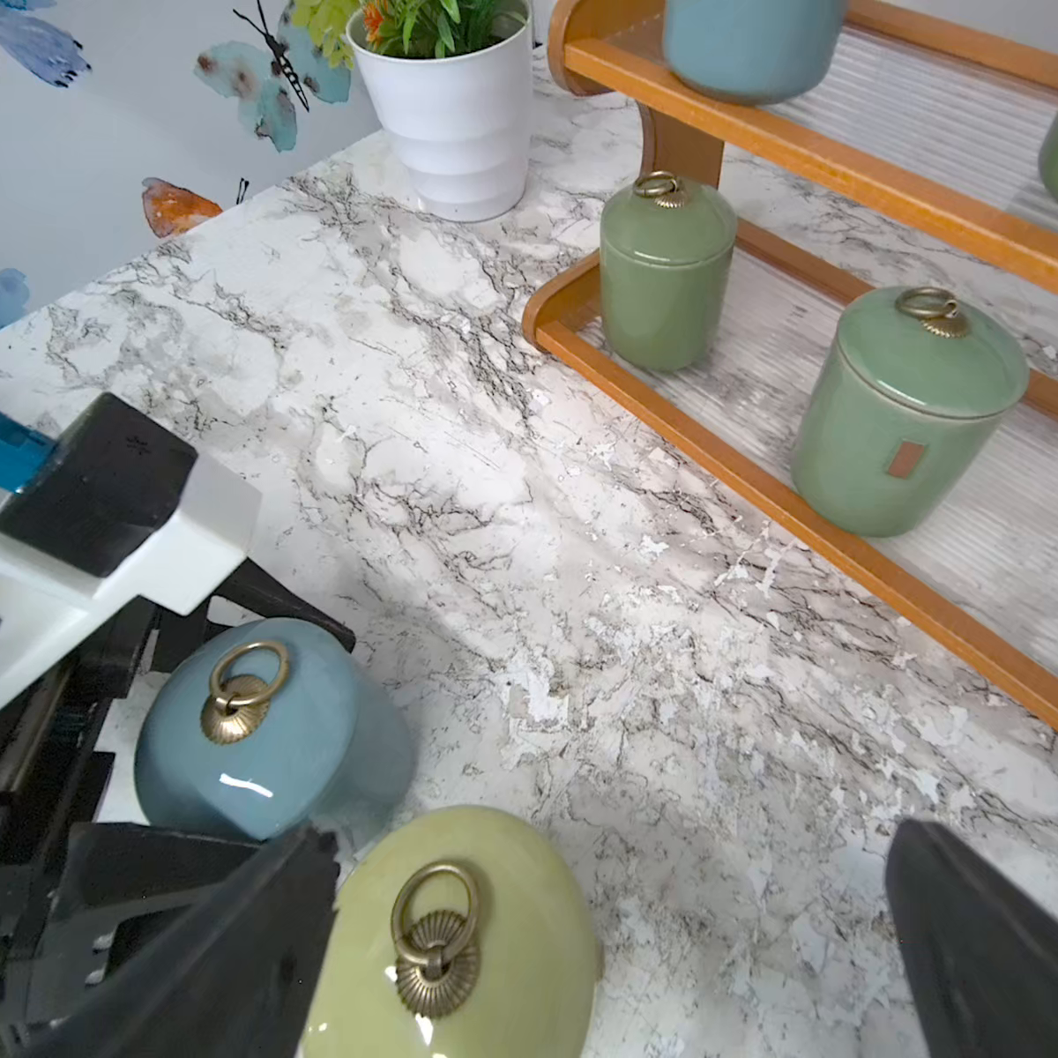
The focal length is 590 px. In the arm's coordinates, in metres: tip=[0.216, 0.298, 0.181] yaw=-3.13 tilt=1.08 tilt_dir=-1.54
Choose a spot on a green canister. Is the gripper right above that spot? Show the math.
Green canister: at (924, 372)
Where the gripper would land: (606, 930)
Offset right in the picture ~ 0.129 m
Offset up in the picture ~ 0.174 m
Picture right, in the arm's axes = (cos(yaw), sin(yaw)) = (cos(-3.13), sin(-3.13)) = (-1.000, -0.012)
Picture up, in the arm's axes = (-sin(yaw), cos(yaw)) = (0.012, -1.000)
Move = offset right * picture right + offset up * picture up = 0.129 * (-1.000, -0.012) + 0.174 * (0.012, -1.000) = (-0.127, -0.176) m
Target = tip + move = (0.216, 0.298) + (-0.127, -0.176) = (0.089, 0.122) m
Distance to move = sqrt((-0.127)**2 + (-0.176)**2) = 0.217 m
Lined up (within 0.02 m)? 0.217 >= 0.02, so no
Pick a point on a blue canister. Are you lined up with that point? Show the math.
Blue canister: at (748, 49)
Where the gripper would land: (606, 930)
Offset right in the picture ~ 0.055 m
Offset up in the picture ~ 0.261 m
Picture right, in the arm's axes = (cos(yaw), sin(yaw)) = (cos(-3.13), sin(-3.13)) = (-1.000, -0.012)
Picture up, in the arm's axes = (-sin(yaw), cos(yaw)) = (0.012, -1.000)
Move = offset right * picture right + offset up * picture up = 0.055 * (-1.000, -0.012) + 0.261 * (0.012, -1.000) = (-0.052, -0.262) m
Target = tip + move = (0.216, 0.298) + (-0.052, -0.262) = (0.164, 0.036) m
Distance to move = sqrt((-0.052)**2 + (-0.262)**2) = 0.267 m
Lined up (within 0.02 m)? 0.267 >= 0.02, so no
